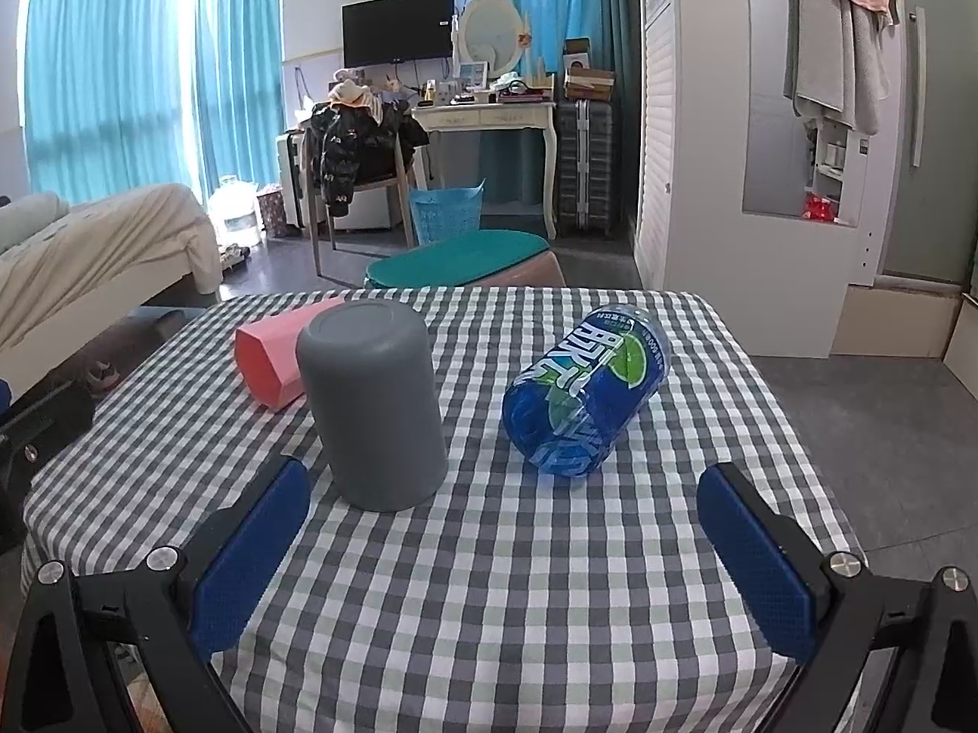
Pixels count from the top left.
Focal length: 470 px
object width the bottle at 566,411 (cm)	6
the pink faceted block vs the grey cup closest	grey cup
straight-line distance the bottle at 566,411 to the pink faceted block at 264,346 (cm)	21
